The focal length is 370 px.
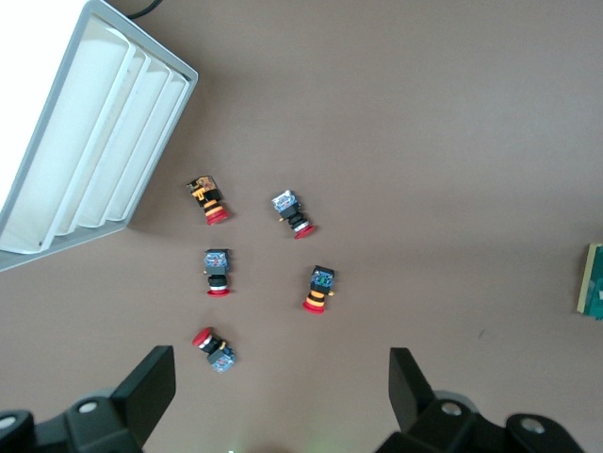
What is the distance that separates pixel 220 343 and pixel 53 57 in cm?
49.5

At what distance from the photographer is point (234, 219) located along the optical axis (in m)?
0.621

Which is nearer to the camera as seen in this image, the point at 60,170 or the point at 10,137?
the point at 10,137

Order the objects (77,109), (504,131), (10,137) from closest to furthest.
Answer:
(10,137) → (77,109) → (504,131)

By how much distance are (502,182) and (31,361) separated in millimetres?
903

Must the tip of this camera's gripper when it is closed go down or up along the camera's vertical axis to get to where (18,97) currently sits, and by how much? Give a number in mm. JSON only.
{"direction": "up", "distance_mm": 177}

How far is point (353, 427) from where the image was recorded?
2.253 ft

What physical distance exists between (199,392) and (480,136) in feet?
2.197

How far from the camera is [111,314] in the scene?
2.160ft

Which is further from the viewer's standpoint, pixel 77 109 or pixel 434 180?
pixel 434 180

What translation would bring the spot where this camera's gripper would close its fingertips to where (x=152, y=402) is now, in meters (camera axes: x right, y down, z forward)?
(-0.044, -0.001, -0.034)

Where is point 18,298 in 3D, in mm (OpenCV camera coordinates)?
(-520, 123, 657)

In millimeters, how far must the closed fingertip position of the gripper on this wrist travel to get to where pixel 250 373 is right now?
553

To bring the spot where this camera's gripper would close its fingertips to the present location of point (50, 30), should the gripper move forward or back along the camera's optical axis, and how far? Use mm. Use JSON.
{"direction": "forward", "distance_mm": 138}

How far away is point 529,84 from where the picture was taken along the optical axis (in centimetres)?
56.9

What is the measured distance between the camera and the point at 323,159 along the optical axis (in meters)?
0.599

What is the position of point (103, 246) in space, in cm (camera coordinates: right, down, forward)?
(-35.3, 2.8, 63.6)

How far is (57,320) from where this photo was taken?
0.663 m

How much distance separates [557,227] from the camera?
60.9cm

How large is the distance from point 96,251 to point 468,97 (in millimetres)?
676

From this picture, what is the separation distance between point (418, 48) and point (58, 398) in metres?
0.894

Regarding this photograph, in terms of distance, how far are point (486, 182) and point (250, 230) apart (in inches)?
15.80

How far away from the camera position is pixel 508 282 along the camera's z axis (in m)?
0.628

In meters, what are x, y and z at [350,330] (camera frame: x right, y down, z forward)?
(0.081, 0.178, 0.651)

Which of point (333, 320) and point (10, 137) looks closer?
point (10, 137)

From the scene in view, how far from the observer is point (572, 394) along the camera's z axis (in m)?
0.663

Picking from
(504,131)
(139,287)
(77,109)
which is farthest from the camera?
(139,287)
